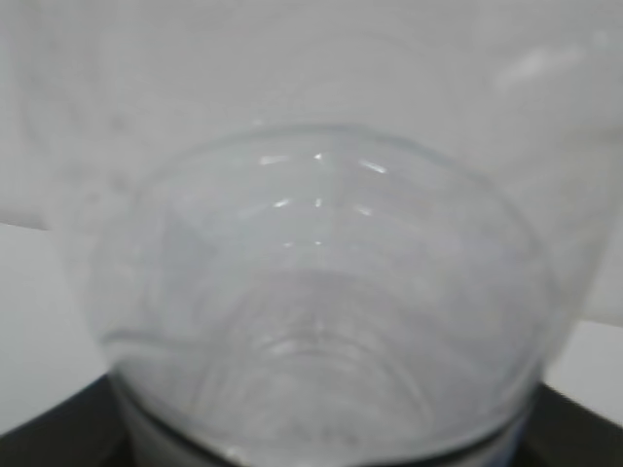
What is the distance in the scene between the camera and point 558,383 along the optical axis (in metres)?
0.352

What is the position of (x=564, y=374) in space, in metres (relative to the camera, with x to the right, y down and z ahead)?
(0.188, 0.119, 0.361)

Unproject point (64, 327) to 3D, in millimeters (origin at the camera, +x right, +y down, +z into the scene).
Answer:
(-191, 85, 369)

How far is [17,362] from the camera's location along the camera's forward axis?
1.100 feet

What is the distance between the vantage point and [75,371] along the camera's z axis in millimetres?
334

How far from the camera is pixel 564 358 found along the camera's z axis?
14.81 inches

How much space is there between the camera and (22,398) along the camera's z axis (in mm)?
311

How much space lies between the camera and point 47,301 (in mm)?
392

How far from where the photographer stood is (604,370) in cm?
36.7

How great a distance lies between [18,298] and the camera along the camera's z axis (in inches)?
15.46

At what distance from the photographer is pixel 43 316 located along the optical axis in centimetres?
37.6
